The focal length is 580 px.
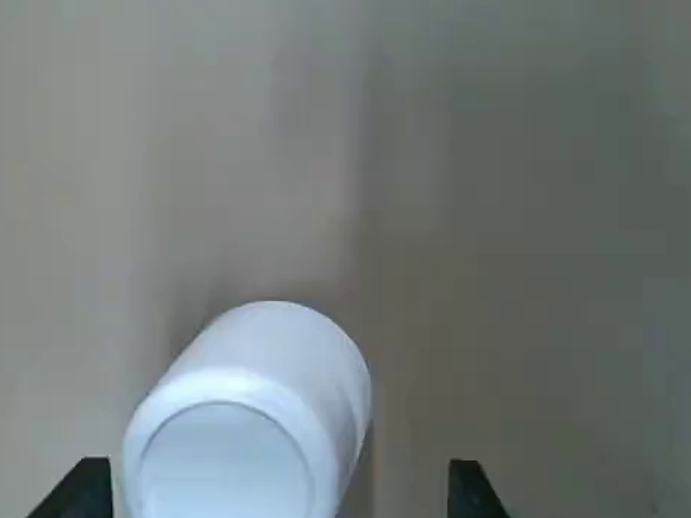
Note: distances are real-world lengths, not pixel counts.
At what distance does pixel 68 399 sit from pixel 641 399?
0.716ft

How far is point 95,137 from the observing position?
0.216 m

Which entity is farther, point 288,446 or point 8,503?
point 8,503

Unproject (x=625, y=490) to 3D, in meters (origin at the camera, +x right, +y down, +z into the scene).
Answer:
(0.104, 0.087, 0.214)

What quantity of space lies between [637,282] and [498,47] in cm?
9.9

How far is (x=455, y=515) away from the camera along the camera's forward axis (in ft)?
0.426

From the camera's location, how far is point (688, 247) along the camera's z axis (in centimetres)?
21.2

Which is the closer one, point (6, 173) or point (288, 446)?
point (288, 446)

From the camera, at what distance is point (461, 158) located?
21.3 centimetres

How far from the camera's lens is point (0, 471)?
0.719 feet

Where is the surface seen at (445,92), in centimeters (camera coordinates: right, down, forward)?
(3.6, -6.0, 21.3)

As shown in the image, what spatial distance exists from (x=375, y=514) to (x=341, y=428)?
0.082m

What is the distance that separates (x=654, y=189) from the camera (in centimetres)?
21.2

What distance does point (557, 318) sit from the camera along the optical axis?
21.4 centimetres

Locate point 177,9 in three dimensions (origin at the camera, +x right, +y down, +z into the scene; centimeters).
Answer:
(-6.3, -9.3, 21.5)

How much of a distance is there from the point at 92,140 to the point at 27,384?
0.100 meters

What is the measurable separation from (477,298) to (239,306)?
8.9 cm

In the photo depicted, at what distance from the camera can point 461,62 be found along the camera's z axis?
213 millimetres

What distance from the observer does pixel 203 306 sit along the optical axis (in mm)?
216

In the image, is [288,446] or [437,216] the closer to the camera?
[288,446]

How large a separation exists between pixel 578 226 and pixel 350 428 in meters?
0.113
